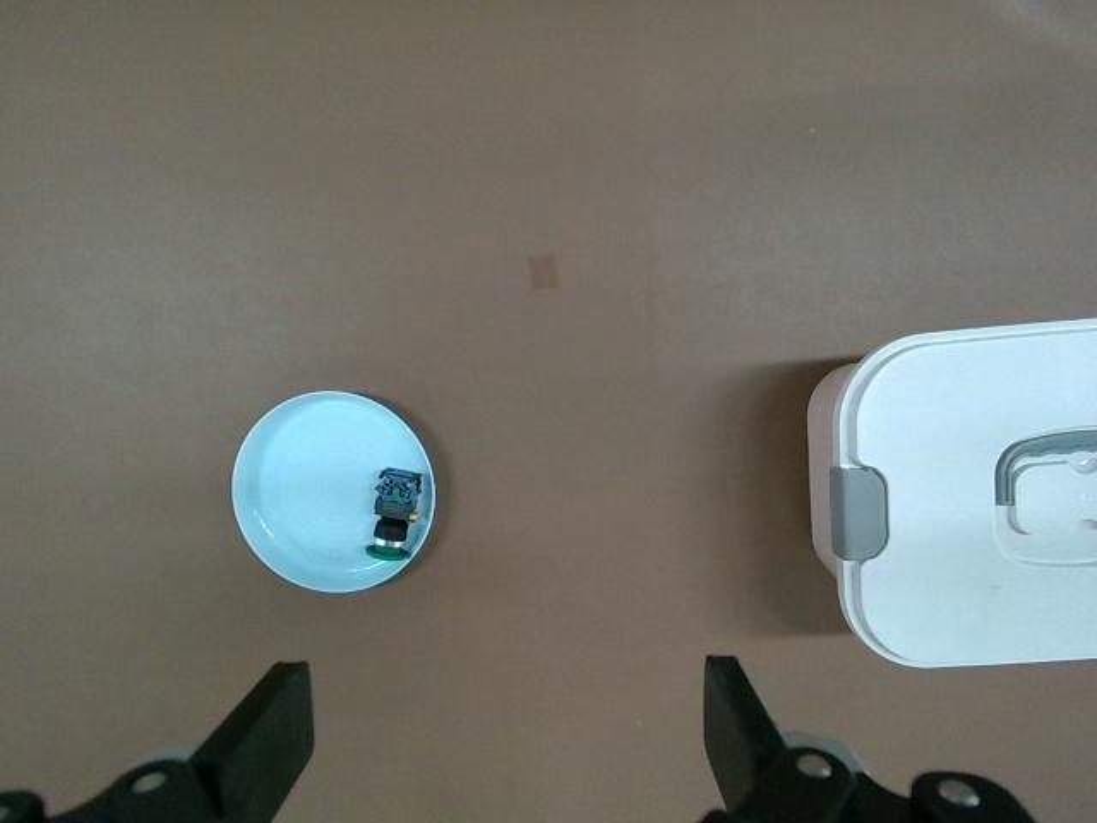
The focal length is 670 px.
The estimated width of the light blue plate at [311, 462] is 18.5 cm.
